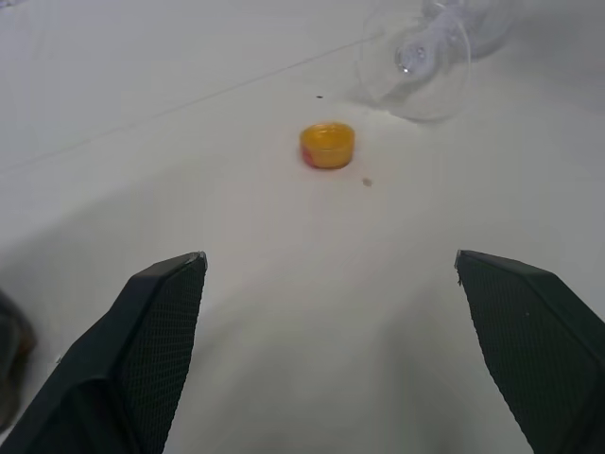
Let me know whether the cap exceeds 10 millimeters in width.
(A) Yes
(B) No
A
